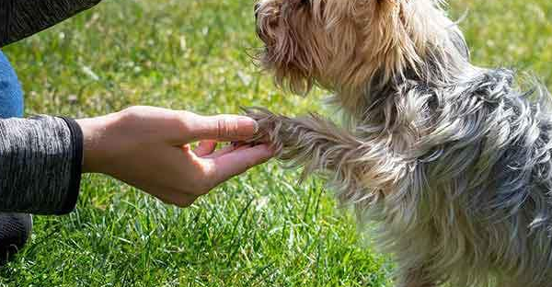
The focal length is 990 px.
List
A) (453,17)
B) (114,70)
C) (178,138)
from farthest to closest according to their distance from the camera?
(453,17) → (114,70) → (178,138)

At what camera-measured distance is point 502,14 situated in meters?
6.81

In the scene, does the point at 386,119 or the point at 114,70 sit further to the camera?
the point at 114,70

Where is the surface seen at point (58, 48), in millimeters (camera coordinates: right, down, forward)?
(-1191, -524, 5464)

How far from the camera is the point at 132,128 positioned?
7.64 ft

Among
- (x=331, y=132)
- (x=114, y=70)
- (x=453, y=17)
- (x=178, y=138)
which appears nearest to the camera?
(x=178, y=138)

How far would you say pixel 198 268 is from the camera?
3434mm

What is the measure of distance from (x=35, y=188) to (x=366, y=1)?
1.14 m

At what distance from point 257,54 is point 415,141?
0.60 metres

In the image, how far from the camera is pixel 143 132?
7.65 ft

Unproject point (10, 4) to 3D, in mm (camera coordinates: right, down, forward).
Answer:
(-785, -414, 2955)

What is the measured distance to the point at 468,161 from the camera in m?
2.92

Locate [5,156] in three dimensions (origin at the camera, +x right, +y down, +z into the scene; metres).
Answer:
(-0.59, 0.03, 2.19)

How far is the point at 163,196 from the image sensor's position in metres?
2.49

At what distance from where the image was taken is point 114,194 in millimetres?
3857

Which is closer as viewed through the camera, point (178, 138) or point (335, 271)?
point (178, 138)

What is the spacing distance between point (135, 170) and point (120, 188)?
62.6 inches

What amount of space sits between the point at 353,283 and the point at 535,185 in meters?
0.89

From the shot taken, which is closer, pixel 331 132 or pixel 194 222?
pixel 331 132

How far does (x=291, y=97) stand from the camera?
4940 millimetres

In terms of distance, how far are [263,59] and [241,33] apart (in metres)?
2.86

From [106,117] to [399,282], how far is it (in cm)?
127

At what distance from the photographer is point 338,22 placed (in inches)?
116
